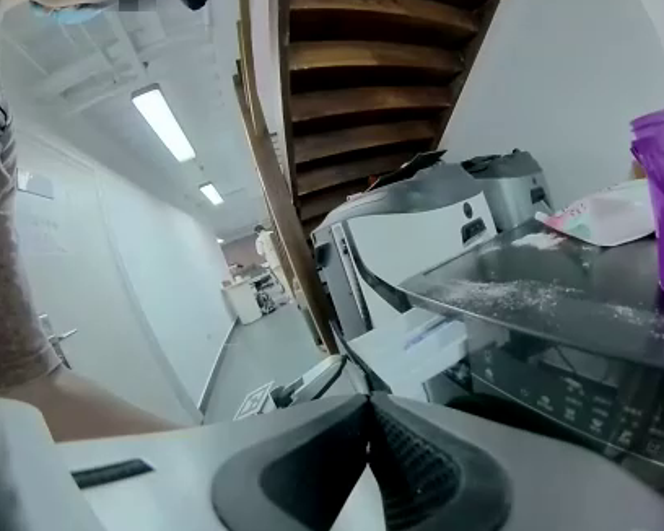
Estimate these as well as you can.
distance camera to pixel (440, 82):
1.35 metres.
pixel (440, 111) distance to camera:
1.53 metres.
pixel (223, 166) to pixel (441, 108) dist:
3.27 metres.
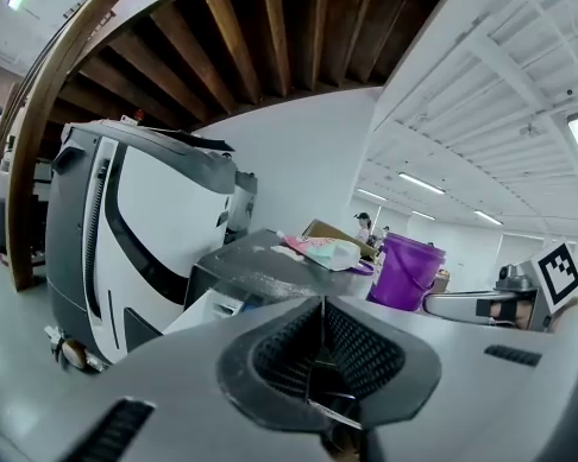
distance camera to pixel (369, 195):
4.51 metres.
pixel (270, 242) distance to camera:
0.62 metres.
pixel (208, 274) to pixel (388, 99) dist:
2.06 metres.
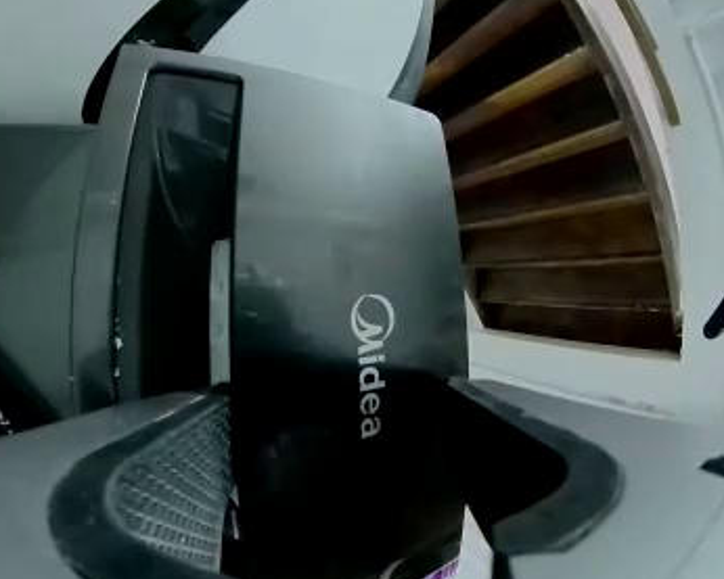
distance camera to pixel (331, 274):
0.11 metres.
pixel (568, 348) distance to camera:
1.50 metres.
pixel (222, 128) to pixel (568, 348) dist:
1.82 metres.
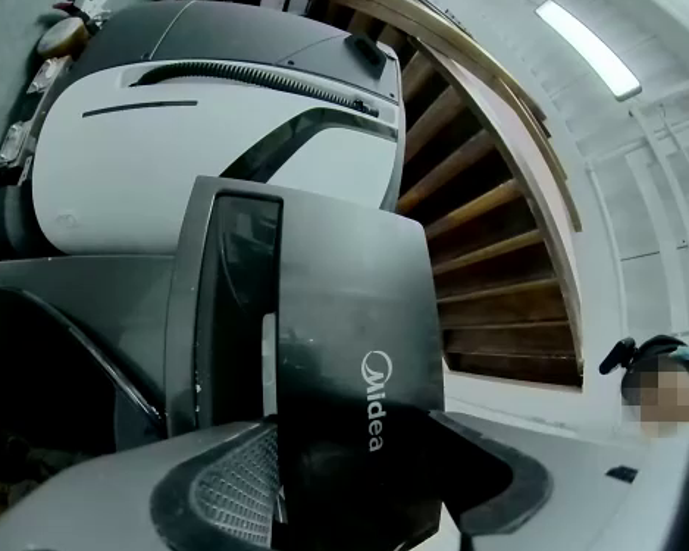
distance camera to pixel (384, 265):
0.11 metres.
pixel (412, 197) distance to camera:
1.48 metres.
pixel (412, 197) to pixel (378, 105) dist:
1.10 metres.
